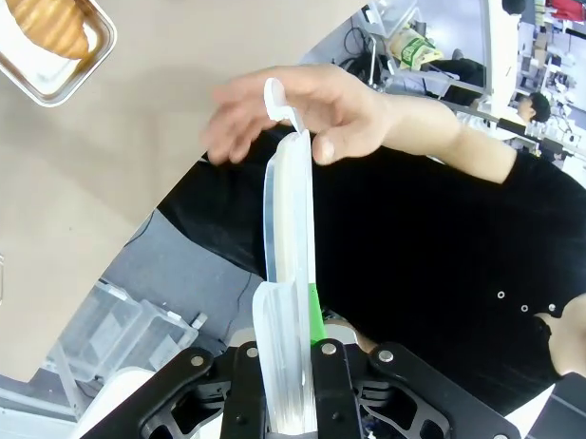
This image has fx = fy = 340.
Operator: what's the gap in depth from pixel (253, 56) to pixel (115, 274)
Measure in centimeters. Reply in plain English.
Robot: Pixel (115, 274) sits deeper in the scene than pixel (253, 56), by 92 cm.
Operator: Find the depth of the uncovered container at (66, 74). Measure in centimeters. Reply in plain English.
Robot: In camera coordinates, the uncovered container at (66, 74) has a depth of 35 cm.
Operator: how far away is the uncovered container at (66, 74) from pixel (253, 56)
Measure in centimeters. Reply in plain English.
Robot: Measured in 3D, the distance from pixel (253, 56) to the uncovered container at (66, 74) is 31 cm.
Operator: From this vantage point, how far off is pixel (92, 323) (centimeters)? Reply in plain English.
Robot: The scene depth at pixel (92, 323) is 145 cm.
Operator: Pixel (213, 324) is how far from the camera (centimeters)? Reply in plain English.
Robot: Pixel (213, 324) sits 207 cm from the camera.
